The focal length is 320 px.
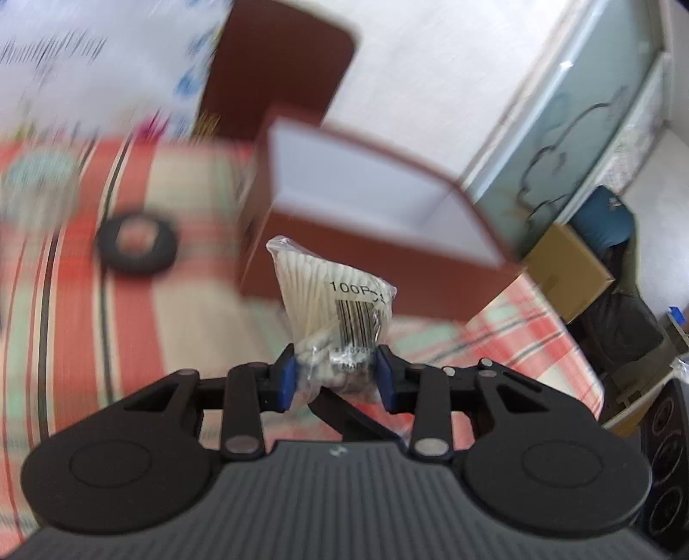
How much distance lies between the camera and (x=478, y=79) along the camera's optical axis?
0.550 meters

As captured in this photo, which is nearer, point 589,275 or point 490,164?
point 490,164

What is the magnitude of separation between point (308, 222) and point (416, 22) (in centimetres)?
47.4

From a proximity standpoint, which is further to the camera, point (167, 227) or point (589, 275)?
point (589, 275)

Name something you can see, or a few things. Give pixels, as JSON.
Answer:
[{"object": "white printed pack", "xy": [82, 64]}, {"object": "dark ring", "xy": [137, 246]}]

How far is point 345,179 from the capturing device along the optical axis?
1.291ft

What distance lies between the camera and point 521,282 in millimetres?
554

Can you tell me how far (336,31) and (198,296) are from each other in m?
0.407

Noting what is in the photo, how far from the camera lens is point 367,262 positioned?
25.0cm

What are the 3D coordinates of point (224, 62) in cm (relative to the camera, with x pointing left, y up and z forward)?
(14.6, 28.3, 33.6)

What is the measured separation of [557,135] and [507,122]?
1.043 feet

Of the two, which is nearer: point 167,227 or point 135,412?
point 135,412

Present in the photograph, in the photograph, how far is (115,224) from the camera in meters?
0.218

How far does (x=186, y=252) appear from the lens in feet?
0.845

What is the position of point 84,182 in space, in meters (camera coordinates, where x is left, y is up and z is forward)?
(0.259, 0.098, 0.245)

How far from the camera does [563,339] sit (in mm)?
473

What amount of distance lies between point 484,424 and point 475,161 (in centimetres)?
83.0

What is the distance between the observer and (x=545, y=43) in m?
0.510
